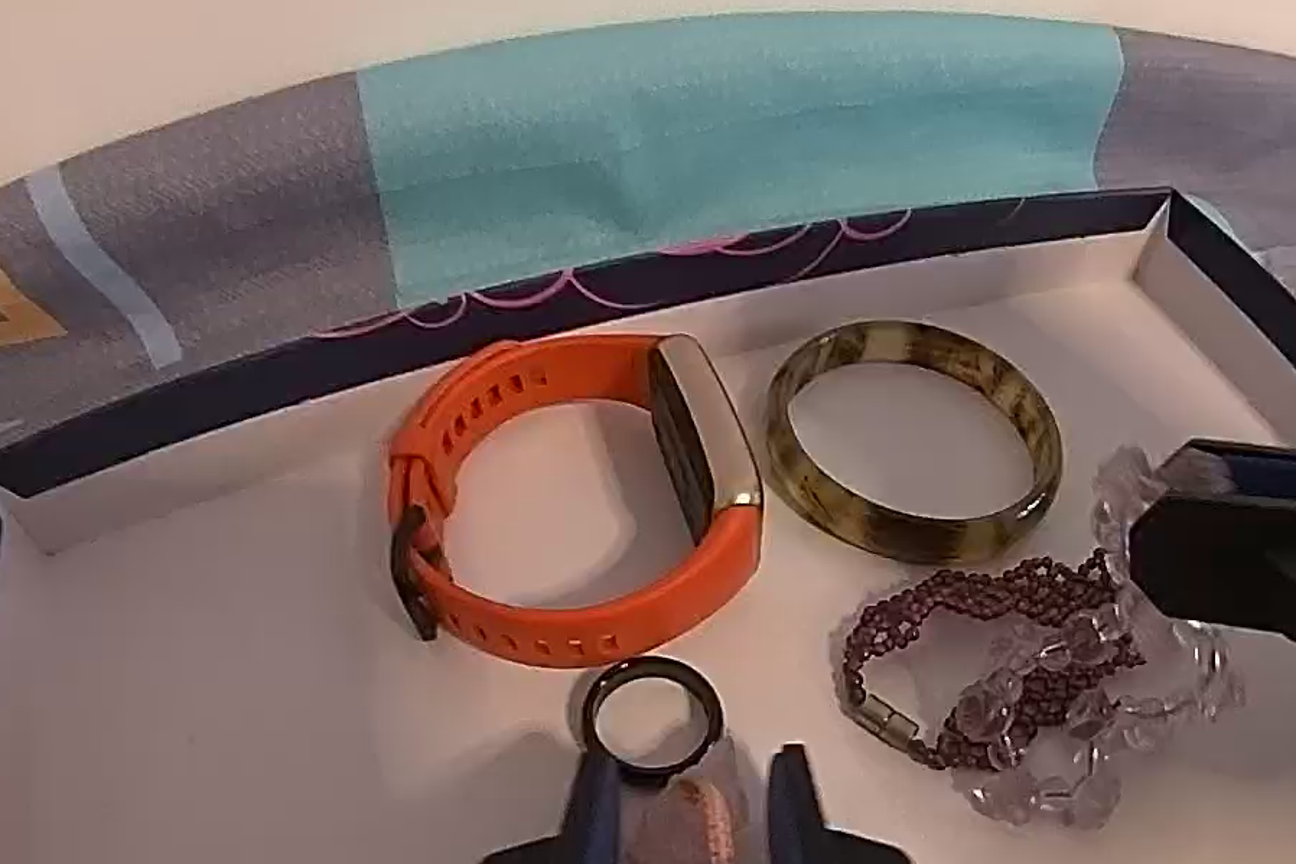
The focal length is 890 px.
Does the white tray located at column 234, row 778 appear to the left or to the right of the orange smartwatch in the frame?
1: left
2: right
1: left
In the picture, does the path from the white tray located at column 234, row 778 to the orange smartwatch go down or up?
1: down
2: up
2: up
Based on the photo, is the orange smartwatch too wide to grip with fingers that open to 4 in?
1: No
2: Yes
1: No
